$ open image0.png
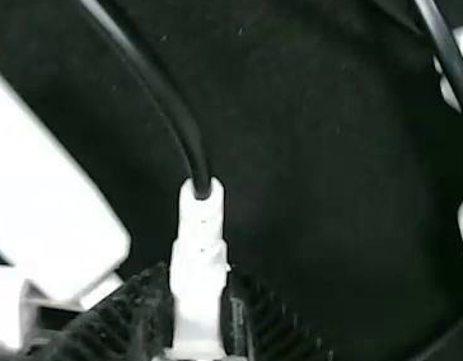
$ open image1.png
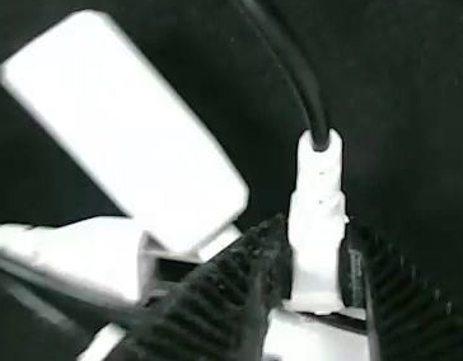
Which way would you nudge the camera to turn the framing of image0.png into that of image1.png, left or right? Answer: Left
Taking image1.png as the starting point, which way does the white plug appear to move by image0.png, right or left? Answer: Left
